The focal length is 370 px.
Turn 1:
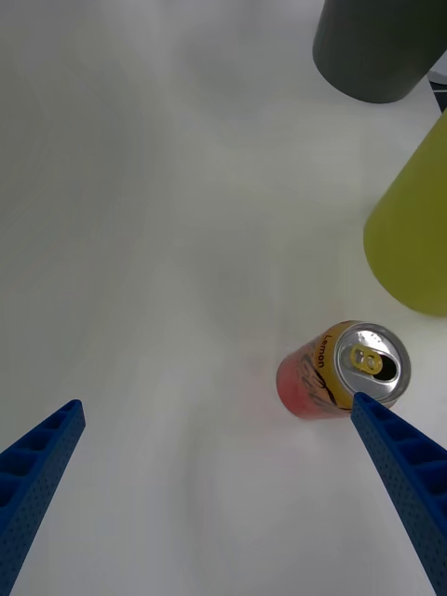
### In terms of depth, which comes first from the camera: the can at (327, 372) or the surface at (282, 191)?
the can at (327, 372)

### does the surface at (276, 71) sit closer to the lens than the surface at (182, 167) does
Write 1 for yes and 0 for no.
0

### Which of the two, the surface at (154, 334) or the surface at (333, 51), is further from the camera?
the surface at (333, 51)

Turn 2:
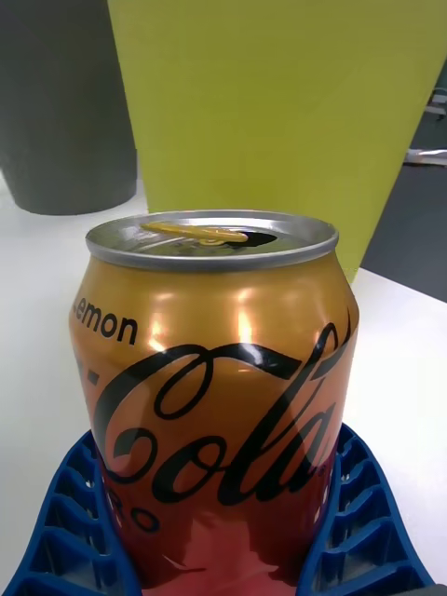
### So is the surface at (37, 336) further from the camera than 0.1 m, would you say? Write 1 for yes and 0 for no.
1

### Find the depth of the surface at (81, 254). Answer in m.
0.375 m

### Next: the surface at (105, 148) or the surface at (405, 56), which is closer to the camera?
the surface at (405, 56)

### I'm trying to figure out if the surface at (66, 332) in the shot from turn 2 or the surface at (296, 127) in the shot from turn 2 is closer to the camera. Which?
the surface at (296, 127) in the shot from turn 2

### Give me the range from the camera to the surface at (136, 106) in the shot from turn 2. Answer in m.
0.200 m

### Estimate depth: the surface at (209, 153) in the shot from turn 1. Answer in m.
0.435 m

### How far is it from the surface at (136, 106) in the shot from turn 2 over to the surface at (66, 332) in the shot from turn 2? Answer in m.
0.170 m

